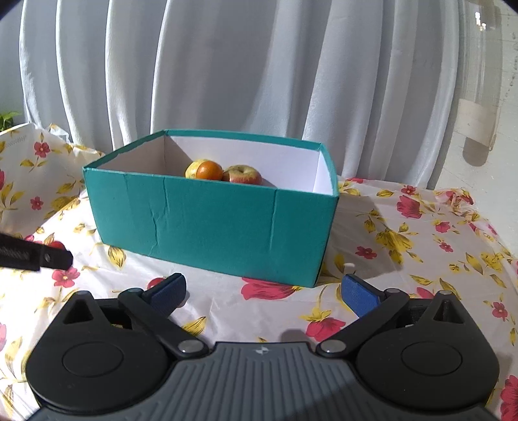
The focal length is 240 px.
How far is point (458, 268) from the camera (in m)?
0.281
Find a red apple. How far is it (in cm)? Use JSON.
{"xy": [243, 174], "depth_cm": 35.6}
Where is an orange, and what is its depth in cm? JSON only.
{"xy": [209, 170], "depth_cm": 33.5}
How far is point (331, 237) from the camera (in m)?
0.332
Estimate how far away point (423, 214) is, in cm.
41.8
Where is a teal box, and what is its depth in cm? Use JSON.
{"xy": [268, 231], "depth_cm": 21.9}
